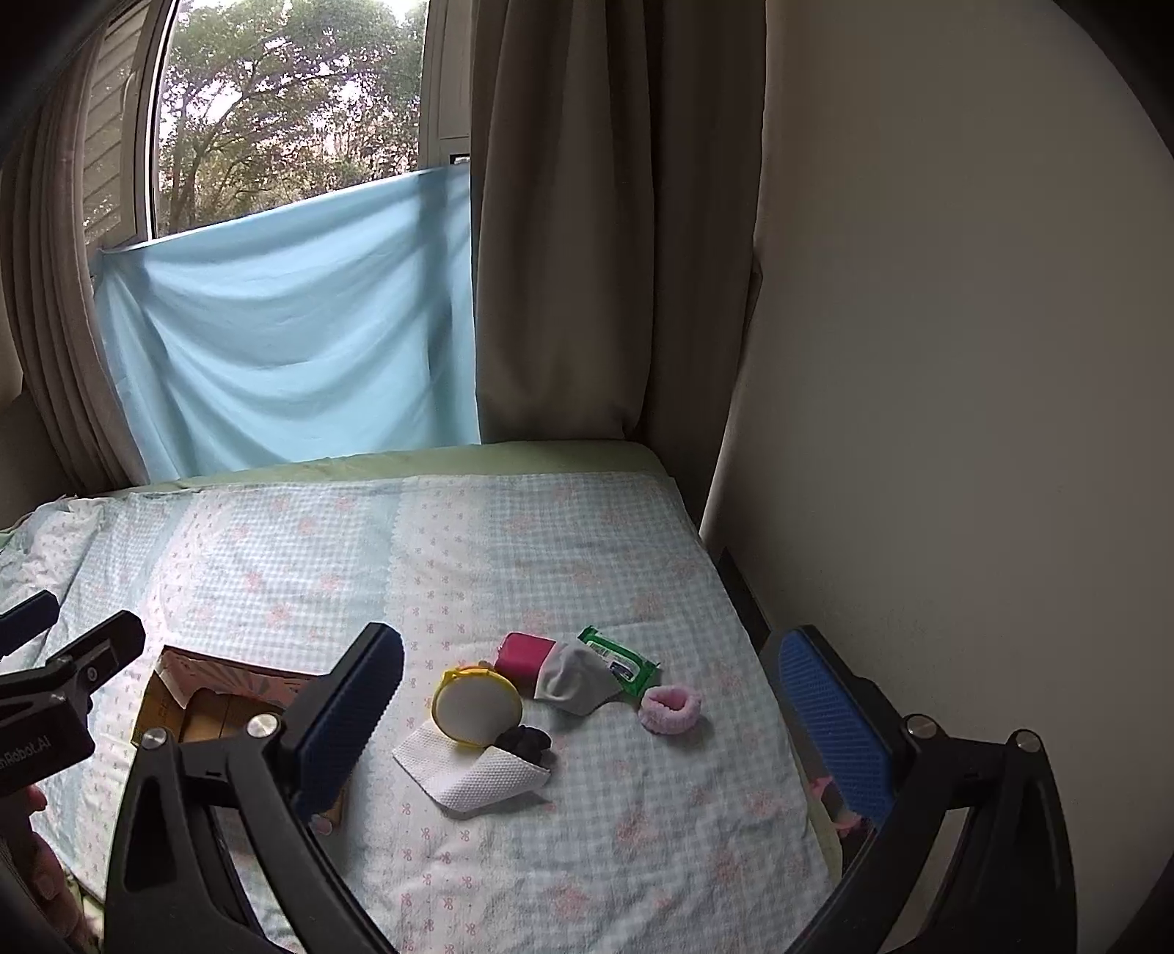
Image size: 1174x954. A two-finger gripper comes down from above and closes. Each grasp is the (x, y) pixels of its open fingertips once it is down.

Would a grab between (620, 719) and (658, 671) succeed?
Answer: No

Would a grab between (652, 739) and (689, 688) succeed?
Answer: Yes

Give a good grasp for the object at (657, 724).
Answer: [[635, 724], [702, 713]]

